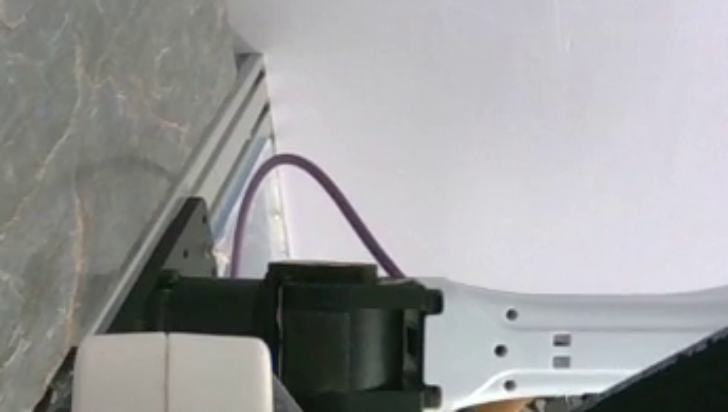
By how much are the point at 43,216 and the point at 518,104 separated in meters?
0.45

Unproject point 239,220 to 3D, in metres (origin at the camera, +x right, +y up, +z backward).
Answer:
(-0.093, -0.011, -0.664)

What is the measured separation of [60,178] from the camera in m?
0.40

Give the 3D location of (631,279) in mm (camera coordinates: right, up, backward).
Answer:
(219, -64, -817)

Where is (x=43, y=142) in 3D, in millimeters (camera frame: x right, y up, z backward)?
(-140, 28, -382)

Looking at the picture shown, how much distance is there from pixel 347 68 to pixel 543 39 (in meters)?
0.15

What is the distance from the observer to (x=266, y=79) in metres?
0.75

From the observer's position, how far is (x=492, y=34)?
71.4 centimetres

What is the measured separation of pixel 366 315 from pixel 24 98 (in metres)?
0.19

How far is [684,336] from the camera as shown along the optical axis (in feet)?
1.56

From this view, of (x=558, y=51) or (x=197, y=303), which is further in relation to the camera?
(x=558, y=51)

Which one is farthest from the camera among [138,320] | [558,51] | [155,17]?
[558,51]

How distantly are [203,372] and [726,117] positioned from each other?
701 millimetres

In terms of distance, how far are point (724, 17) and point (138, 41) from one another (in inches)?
16.55

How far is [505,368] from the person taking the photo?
46.4 cm

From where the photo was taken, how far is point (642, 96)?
28.69 inches

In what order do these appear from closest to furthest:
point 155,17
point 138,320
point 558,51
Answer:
1. point 138,320
2. point 155,17
3. point 558,51

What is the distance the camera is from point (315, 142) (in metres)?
0.78

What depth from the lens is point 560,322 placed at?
0.47 m

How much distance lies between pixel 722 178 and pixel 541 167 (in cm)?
13.2

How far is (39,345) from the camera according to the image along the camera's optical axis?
37.7 centimetres

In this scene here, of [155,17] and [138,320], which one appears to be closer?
[138,320]
